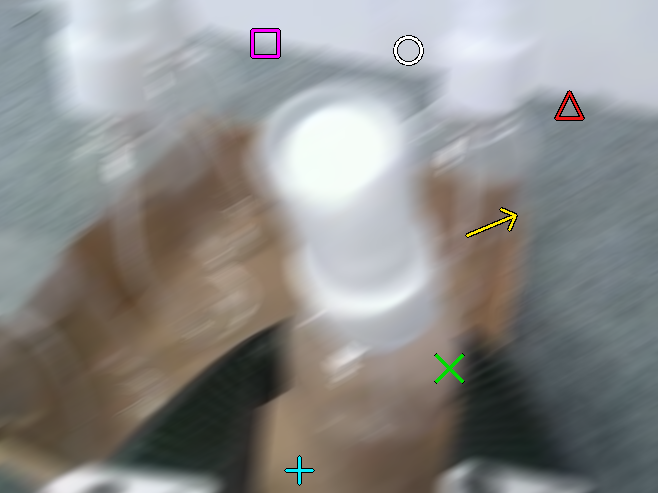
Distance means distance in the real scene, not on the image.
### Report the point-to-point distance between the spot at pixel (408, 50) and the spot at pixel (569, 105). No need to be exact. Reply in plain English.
Looks like 116 mm.

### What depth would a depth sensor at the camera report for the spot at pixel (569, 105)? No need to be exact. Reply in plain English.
313 mm from the camera.

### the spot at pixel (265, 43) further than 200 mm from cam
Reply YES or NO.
YES

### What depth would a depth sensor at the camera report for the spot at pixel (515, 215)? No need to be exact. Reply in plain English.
192 mm from the camera.

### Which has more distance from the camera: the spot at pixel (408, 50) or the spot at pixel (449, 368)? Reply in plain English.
The spot at pixel (408, 50), it's more distant.

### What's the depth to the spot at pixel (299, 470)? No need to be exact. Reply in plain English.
Approximately 170 mm.

